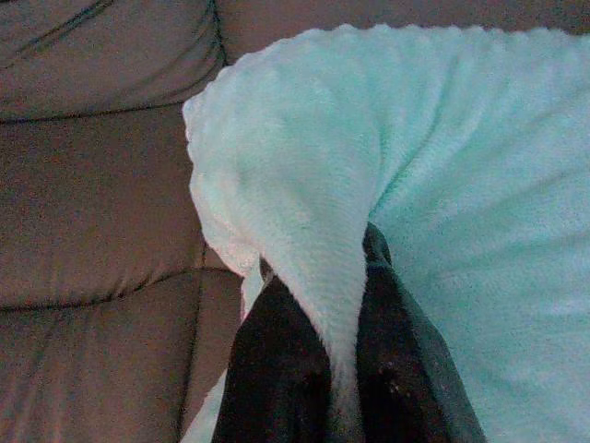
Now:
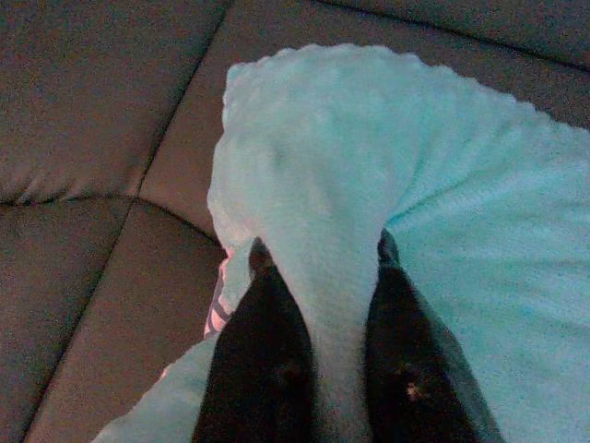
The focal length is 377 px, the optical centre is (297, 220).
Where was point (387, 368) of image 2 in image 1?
on the gripper
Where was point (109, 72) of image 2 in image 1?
[158, 186]
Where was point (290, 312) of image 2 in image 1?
on the gripper
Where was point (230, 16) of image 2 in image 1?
hidden
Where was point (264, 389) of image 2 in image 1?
on the gripper
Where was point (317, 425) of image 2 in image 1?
on the gripper
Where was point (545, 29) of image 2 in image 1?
hidden
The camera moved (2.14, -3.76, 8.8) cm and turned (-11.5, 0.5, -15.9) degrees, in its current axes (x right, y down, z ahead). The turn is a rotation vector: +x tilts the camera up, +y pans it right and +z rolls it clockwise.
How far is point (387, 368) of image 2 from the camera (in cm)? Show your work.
In image 1: it moves with the camera, so can't triangulate
Estimated depth ≈ 5.8 cm
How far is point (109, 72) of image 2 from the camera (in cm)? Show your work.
In image 1: (158, 186)
Lens distortion: small
With the camera's turn undone = (158, 186) rotated by (11.5, -0.5, 15.9) degrees = (173, 68)
Parallax in x = 173 − 109 = 64 px
Pixels from centre = 173 − 297 = -124 px
Depth = (focal length × move right − pixels from centre × move ahead) ÷ parallax = (377 × 2.14 − (-124) × 8.8) ÷ 64 = (806.78 − (-1091.2)) ÷ 64 = 1897.98 ÷ 64 = 29.7 cm
